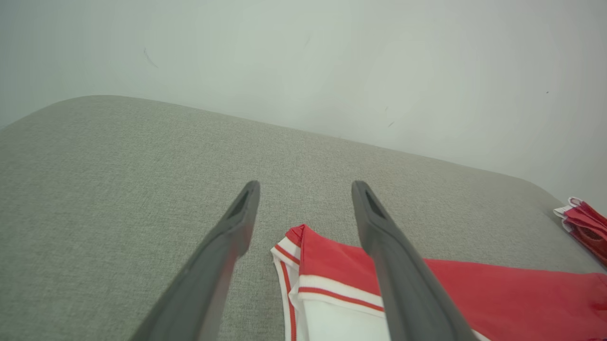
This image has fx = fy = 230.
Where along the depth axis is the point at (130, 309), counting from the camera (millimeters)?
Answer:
142 mm
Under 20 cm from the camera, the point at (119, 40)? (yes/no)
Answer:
no
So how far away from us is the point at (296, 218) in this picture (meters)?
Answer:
0.231 m
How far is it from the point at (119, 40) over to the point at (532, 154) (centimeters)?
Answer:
110.4 cm
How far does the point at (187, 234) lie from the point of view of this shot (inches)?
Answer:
7.5 in
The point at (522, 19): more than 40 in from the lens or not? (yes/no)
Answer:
no
